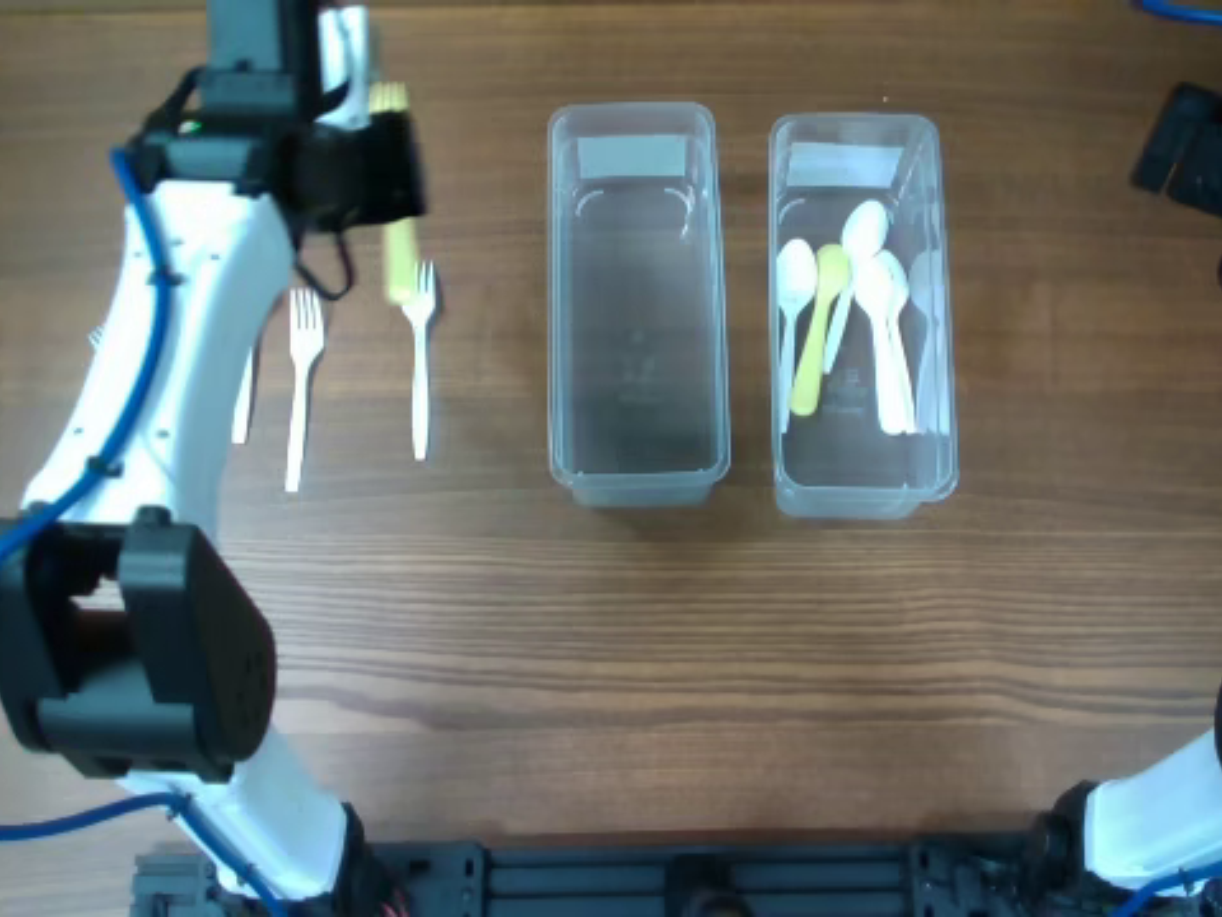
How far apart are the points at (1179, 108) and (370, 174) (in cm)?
50.2
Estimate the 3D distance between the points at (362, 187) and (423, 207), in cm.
4.4
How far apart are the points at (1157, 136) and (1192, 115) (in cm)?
2.3
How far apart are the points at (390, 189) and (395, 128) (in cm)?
3.7
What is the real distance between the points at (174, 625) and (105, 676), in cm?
5.6
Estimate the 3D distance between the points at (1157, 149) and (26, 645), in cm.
68.3
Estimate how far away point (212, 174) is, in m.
0.536
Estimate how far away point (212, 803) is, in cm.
54.3
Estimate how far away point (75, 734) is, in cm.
47.3
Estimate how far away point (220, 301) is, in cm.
50.5
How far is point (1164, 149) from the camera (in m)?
0.733
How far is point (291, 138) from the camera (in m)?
0.564
